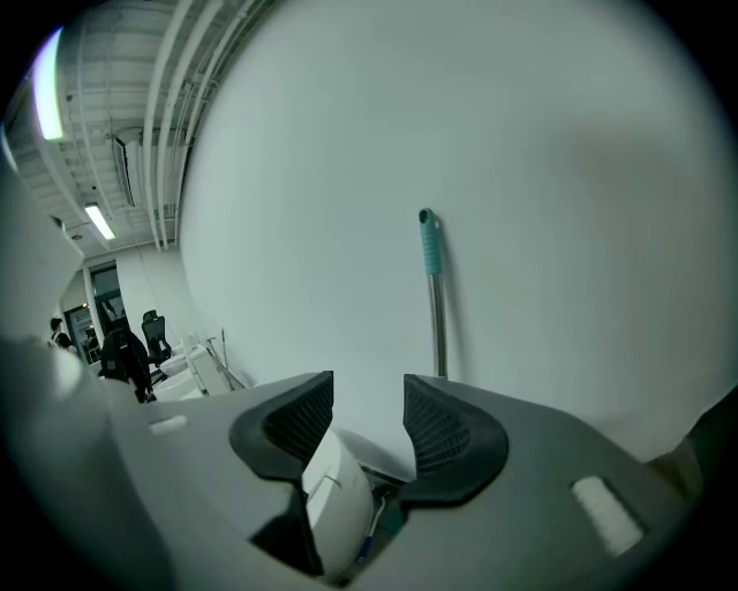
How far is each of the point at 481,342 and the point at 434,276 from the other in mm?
129

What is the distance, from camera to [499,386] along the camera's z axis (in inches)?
8.93

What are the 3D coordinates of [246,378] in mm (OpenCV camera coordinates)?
(-953, 678, 1086)

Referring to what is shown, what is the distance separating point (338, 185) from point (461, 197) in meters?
0.213

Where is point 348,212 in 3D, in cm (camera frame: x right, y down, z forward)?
(-3.8, -13.8, 29.4)

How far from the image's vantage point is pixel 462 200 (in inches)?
7.70

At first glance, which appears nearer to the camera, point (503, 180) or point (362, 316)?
point (503, 180)

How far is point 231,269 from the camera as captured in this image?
2.333ft

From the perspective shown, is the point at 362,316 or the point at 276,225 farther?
the point at 276,225

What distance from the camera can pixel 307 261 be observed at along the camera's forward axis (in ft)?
1.278

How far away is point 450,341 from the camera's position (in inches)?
10.02

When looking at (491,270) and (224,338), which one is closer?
(491,270)

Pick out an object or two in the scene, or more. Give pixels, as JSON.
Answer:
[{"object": "mop", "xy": [435, 301]}]

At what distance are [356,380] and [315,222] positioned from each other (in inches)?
14.96

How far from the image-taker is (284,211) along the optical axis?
0.391 m

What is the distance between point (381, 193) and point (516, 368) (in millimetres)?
347

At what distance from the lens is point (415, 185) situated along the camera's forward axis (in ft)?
0.726

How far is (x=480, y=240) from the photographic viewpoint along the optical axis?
0.199 meters
